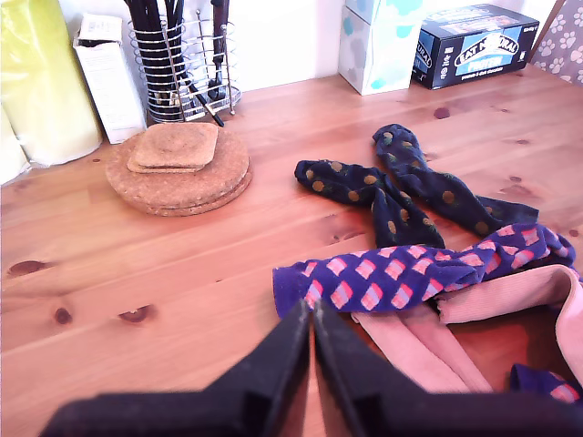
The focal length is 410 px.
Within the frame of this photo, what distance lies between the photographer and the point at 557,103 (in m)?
0.707

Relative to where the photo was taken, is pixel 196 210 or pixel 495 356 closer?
pixel 495 356

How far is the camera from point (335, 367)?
3.53 inches

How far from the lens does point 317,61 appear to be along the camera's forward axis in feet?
2.595

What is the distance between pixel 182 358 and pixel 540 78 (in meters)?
0.796

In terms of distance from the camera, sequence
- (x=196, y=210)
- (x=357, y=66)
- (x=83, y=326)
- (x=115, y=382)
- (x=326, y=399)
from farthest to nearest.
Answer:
(x=357, y=66)
(x=196, y=210)
(x=83, y=326)
(x=115, y=382)
(x=326, y=399)

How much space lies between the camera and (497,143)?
0.616m

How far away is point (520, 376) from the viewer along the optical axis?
0.331 m

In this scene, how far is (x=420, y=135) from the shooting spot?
635 millimetres

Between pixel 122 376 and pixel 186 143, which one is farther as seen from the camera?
pixel 186 143

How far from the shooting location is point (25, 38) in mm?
496

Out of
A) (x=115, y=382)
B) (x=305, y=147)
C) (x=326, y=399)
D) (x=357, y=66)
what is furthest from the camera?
(x=357, y=66)

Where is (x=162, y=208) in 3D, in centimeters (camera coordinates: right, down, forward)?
(-16.5, -1.9, 50.4)

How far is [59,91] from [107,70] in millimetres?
69

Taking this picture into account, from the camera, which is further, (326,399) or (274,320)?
(274,320)

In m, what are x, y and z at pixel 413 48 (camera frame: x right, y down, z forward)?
(0.200, -0.303, 0.719)

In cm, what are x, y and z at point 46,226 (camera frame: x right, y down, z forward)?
(-29.8, 0.3, 49.0)

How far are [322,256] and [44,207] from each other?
0.352m

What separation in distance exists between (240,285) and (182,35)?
0.431 m

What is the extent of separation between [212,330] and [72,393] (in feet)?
0.401

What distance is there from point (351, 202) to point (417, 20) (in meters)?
0.380

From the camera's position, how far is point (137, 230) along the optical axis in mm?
484

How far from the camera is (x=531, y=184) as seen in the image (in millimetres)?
544
